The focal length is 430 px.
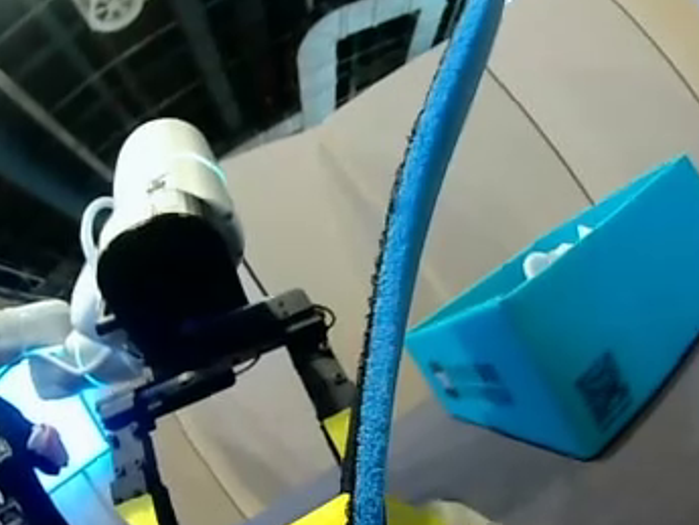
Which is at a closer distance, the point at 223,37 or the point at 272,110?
the point at 223,37

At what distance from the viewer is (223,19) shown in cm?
393.9

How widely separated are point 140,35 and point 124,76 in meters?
0.492

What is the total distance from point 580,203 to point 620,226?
1674 millimetres

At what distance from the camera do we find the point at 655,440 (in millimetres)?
216

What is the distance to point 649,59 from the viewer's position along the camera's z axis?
1.511 m

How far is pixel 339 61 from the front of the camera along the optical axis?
16.919ft

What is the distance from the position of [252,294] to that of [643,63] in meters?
2.077

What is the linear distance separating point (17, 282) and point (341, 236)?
5.430m

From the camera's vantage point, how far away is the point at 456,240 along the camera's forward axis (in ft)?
5.972

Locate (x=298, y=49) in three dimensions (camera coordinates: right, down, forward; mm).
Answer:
(-636, -2666, 4817)

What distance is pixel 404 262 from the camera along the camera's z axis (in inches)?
3.27

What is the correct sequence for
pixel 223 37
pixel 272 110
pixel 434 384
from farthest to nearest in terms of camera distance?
1. pixel 272 110
2. pixel 223 37
3. pixel 434 384

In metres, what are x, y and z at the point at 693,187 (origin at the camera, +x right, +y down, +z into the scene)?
(0.339, -0.095, 0.322)

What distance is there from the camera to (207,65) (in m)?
4.348

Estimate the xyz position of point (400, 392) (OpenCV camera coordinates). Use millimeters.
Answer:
(200, 510, 1624)

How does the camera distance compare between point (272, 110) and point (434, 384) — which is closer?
point (434, 384)

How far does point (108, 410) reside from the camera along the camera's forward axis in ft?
0.612

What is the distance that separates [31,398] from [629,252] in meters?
2.289

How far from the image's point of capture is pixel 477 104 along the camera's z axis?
6.062ft

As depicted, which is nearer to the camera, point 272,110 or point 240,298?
point 240,298

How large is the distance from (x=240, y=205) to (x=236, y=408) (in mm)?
853

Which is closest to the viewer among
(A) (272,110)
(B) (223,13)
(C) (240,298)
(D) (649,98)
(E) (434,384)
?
(C) (240,298)
